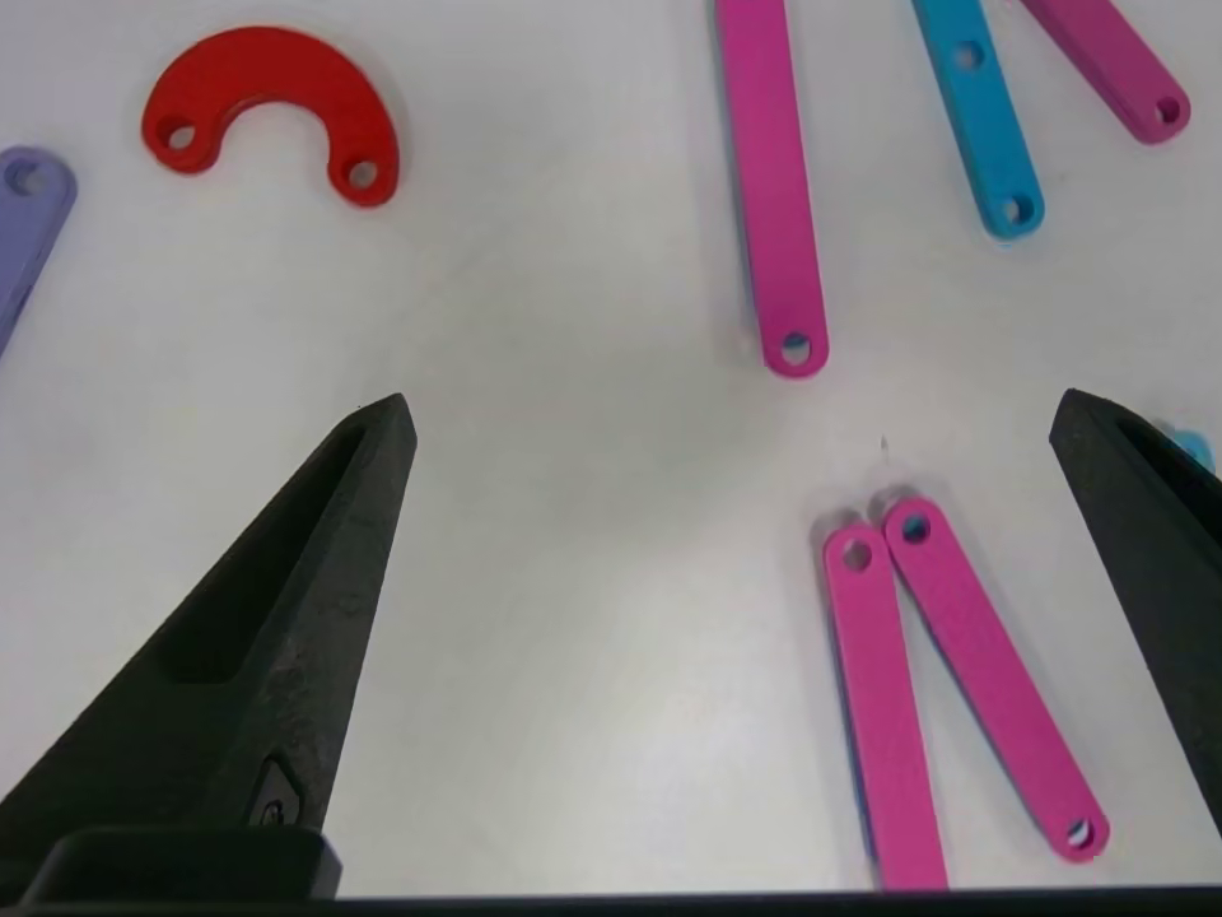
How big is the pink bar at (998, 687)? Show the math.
Physical size: about 12.9 cm
Edge pixels: (899, 503), (1089, 857)
Apparent size = sqrt((1089 - 899)^2 + (857 - 503)^2) = 402 px
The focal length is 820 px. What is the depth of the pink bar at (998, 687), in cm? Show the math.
Distance from the camera = focal length * physical size / apparent size = 820 * 12.9 / 402 = 26.3 cm
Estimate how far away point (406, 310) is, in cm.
24.3
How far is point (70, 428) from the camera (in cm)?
23.3
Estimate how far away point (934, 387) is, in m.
0.26
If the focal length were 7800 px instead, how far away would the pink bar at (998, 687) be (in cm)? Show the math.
Distance from the camera = focal length * physical size / apparent size = 7800 * 12.9 / 402 = 250.3 cm
